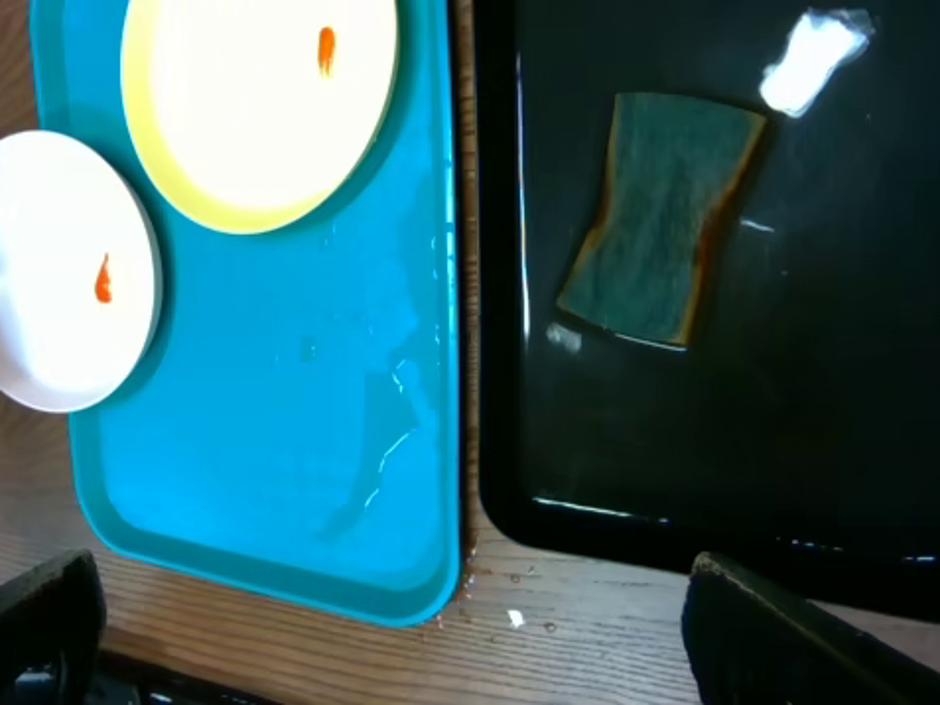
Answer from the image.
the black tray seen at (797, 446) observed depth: 253 mm
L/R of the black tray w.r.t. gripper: right
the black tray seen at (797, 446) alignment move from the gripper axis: 162 mm right, 68 mm down
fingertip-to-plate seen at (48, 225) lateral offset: 242 mm left
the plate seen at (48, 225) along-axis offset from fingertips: 368 mm
